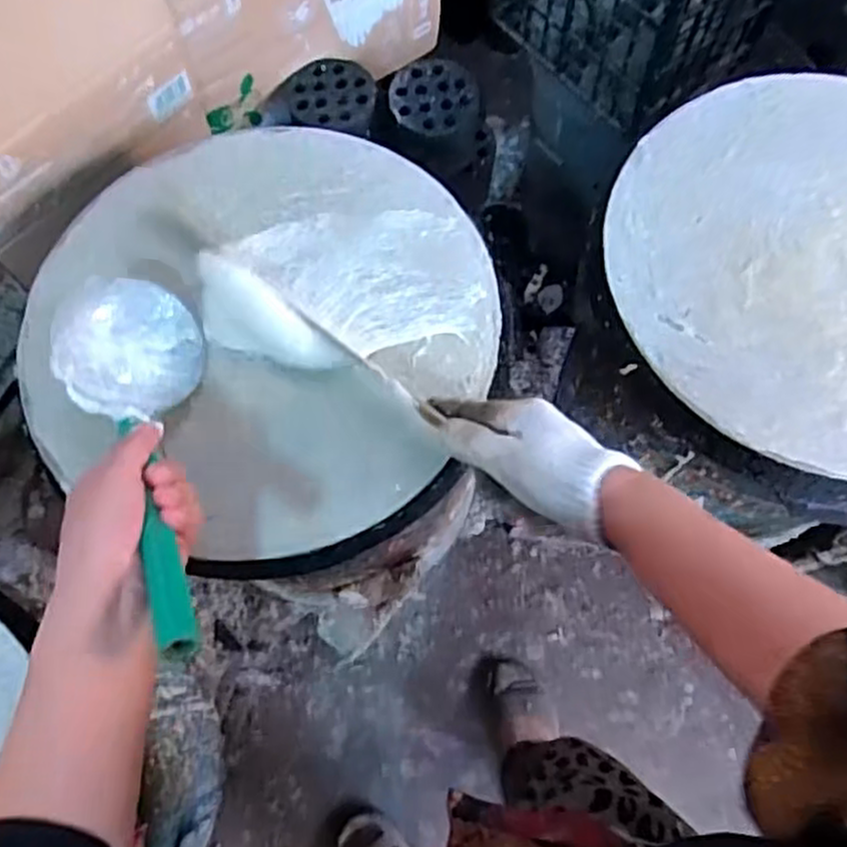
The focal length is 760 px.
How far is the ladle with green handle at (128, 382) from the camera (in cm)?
48.1
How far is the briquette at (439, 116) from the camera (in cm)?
87.1
